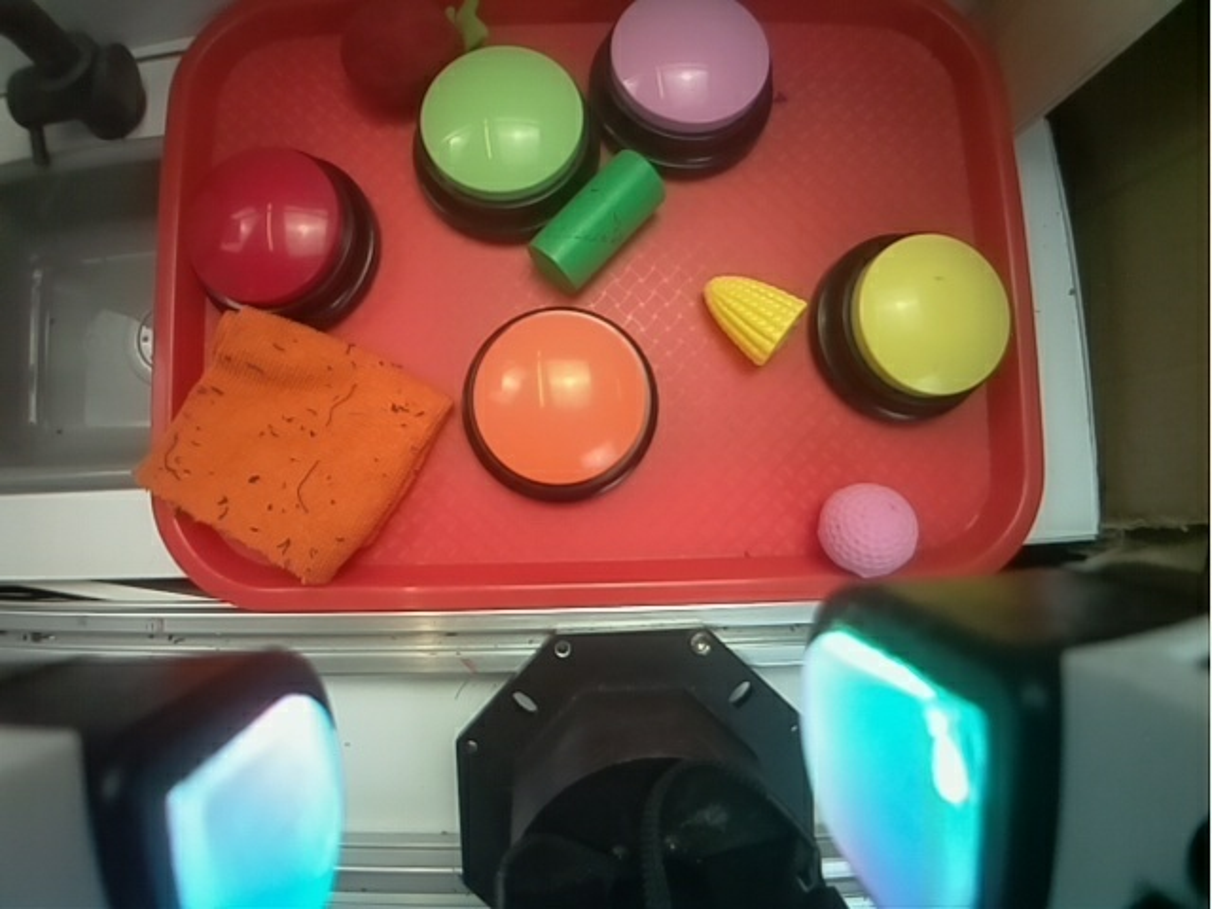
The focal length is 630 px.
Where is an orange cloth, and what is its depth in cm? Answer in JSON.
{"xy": [294, 445], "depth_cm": 26.8}
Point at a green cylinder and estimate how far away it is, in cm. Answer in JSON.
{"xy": [597, 216], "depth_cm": 26.1}
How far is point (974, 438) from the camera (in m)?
0.29
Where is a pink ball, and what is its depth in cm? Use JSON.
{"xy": [870, 529], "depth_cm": 26.5}
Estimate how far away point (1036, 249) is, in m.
0.29
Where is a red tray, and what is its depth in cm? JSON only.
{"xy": [947, 190], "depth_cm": 29.6}
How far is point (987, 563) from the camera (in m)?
0.27
